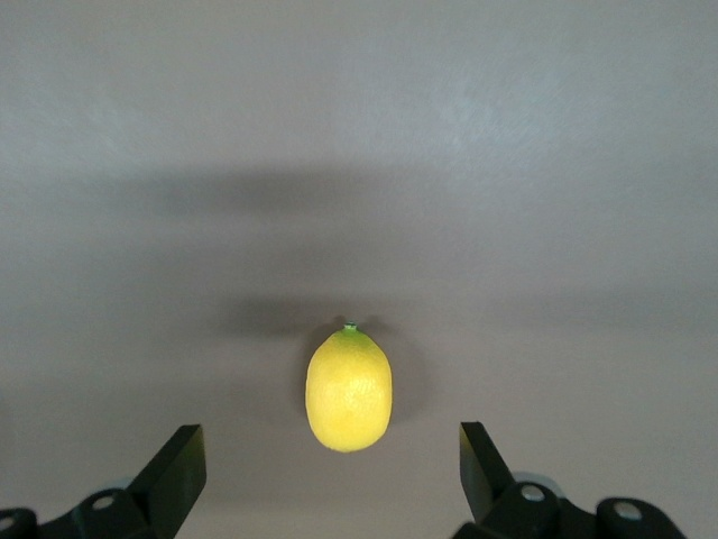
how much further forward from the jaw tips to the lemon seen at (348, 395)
4.4 inches

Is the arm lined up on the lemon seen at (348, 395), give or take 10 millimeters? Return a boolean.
False

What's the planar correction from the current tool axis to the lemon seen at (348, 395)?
Right: 0.1 inches; down: 1.3 inches

